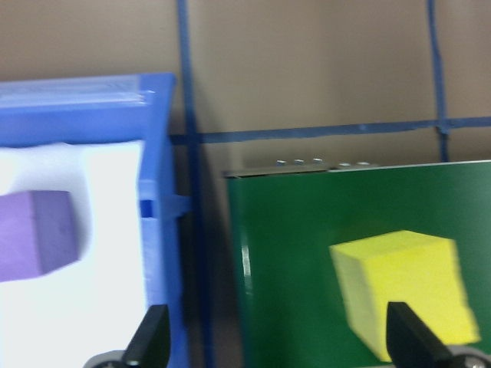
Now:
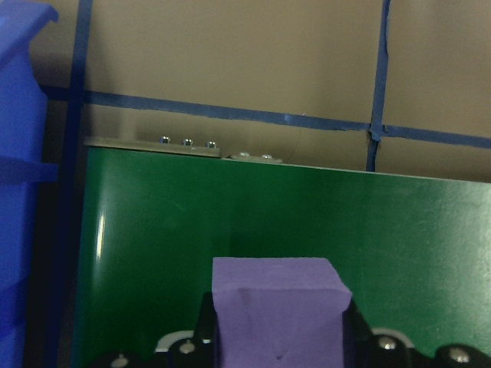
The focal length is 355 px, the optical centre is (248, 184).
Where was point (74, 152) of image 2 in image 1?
[197, 184]
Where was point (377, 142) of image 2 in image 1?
[446, 134]
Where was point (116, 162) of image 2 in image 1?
[249, 185]
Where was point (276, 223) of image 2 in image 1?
[380, 215]
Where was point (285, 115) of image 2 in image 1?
[361, 125]
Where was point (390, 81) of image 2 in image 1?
[448, 80]
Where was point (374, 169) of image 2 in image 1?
[446, 158]
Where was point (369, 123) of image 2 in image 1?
[435, 119]
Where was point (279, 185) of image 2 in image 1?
[378, 184]
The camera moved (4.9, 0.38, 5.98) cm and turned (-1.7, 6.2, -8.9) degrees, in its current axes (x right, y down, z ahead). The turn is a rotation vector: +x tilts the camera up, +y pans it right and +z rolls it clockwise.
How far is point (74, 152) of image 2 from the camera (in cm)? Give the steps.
Match in image 1: (197, 184)
Lens distortion: small
With the camera's turn undone = (197, 184) rotated by (1.7, -6.2, 8.9) degrees = (159, 162)
Shift in x = 159 - 74 = 85 px
Pixels from centre = 159 - 248 = -89 px
Depth = (focal length * move right - pixels from centre * move ahead) / shift = (355 * 4.9 - (-89) * 5.98) / 85 = (1739.5 - (-532.22)) / 85 = 2271.72 / 85 = 26.7 cm
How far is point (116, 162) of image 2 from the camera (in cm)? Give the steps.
Match in image 1: (249, 185)
Lens distortion: small
With the camera's turn undone = (249, 185) rotated by (1.7, -6.2, 8.9) degrees = (211, 172)
Shift in x = 211 - 116 = 95 px
Pixels from centre = 211 - 248 = -37 px
Depth = (focal length * move right - pixels from centre * move ahead) / shift = (355 * 4.9 - (-37) * 5.98) / 95 = (1739.5 - (-221.26)) / 95 = 1960.76 / 95 = 20.6 cm
